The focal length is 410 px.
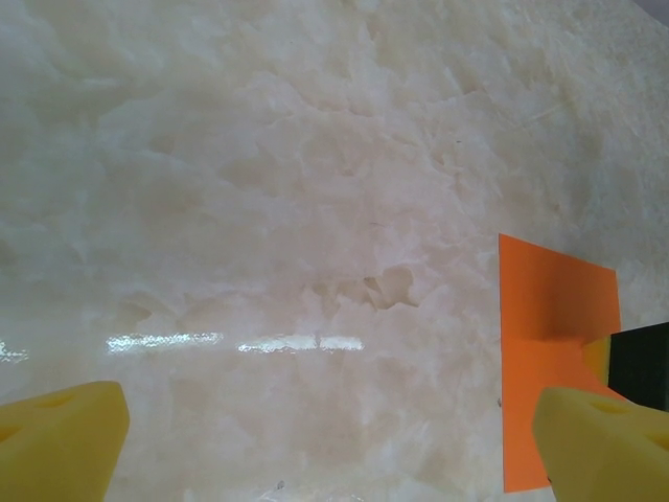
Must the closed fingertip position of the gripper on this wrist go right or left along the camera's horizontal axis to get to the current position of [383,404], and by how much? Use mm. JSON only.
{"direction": "right", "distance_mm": 32}

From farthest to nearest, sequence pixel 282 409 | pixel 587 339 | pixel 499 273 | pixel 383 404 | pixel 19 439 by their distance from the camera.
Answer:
pixel 587 339
pixel 499 273
pixel 383 404
pixel 282 409
pixel 19 439

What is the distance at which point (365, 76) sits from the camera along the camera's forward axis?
27.9cm

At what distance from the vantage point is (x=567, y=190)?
0.397m

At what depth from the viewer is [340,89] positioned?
0.266 meters

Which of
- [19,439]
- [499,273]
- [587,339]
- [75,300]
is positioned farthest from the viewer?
[587,339]

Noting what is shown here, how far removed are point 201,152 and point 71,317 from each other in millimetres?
98

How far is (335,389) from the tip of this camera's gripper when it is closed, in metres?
0.142

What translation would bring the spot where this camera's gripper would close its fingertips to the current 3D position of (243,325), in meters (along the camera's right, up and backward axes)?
(-0.044, -0.002, -0.114)

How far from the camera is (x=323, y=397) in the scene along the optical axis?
225mm

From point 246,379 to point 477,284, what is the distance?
186mm

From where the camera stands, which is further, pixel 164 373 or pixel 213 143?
pixel 213 143

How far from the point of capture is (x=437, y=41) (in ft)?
1.072

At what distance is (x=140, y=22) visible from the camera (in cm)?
20.4

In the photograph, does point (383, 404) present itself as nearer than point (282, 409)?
No

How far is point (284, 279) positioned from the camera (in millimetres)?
224

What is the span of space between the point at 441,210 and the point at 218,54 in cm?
17.8

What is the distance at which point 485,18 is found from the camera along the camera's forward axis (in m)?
0.370

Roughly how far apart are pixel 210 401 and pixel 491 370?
0.672 ft

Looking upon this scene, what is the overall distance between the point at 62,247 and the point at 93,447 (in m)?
0.119

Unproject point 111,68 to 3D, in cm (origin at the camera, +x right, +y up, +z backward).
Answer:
(-10.3, 8.8, -19.3)

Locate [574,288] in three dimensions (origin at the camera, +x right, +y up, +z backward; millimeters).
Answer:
(227, -31, -376)

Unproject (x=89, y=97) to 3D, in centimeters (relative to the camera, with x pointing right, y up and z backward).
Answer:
(-10.9, 7.2, -18.6)

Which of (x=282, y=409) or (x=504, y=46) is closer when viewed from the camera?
(x=282, y=409)

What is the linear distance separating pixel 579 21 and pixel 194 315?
21.33 inches

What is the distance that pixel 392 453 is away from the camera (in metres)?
0.243

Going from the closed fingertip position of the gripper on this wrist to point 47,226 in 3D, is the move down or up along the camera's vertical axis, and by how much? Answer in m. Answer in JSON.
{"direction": "up", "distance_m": 0.046}
